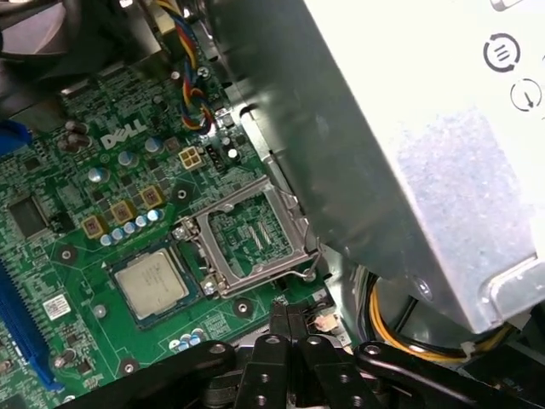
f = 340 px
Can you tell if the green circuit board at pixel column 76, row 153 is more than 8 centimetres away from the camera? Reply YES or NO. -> YES
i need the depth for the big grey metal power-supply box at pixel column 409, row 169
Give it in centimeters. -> 5.7 centimetres
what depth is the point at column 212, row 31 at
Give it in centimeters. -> 18.6 centimetres
